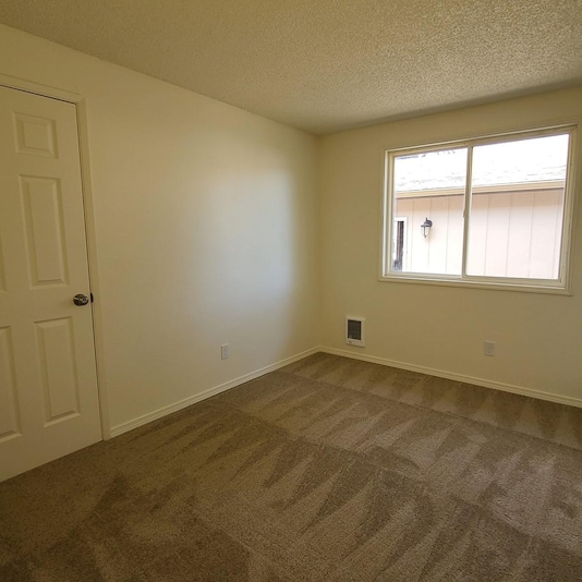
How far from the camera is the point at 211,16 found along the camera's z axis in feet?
6.03

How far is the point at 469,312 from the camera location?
3244 millimetres

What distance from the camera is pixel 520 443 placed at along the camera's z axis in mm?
2332

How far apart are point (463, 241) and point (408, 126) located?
1.25 metres

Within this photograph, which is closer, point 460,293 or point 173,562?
point 173,562

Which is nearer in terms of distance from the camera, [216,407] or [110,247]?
[110,247]

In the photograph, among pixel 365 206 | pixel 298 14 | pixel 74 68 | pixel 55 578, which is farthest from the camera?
pixel 365 206

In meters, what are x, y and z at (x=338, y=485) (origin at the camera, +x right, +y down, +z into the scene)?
(0.27, 1.08, 1.98)

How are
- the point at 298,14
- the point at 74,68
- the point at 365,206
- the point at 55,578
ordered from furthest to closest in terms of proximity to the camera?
the point at 365,206 > the point at 74,68 > the point at 298,14 > the point at 55,578

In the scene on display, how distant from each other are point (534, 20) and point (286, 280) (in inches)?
109

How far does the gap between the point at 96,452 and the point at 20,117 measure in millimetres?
2035

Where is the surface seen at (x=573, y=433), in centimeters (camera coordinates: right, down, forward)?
(200, 101, 242)

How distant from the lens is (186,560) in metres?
1.56

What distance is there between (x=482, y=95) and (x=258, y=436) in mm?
3145

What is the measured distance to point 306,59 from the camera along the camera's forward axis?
2.25 meters

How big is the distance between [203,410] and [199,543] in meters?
1.29

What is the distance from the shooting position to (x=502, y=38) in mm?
1945

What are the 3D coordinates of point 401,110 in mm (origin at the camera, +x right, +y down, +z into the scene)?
(1012, -1641, 3171)

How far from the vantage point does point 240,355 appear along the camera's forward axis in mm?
3400

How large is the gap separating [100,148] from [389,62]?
1941mm

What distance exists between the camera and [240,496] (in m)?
1.92

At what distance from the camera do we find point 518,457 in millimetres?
2182

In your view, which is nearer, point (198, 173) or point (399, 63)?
point (399, 63)
